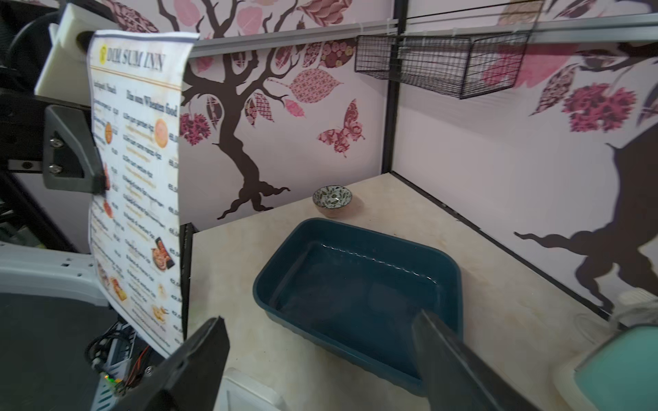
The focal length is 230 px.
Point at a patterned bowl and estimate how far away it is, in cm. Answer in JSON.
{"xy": [332, 197], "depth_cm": 72.3}
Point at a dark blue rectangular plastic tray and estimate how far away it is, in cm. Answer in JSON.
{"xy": [345, 283], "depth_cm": 50.0}
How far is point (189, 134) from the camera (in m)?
0.624
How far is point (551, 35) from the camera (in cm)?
39.3
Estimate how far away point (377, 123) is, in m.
0.815
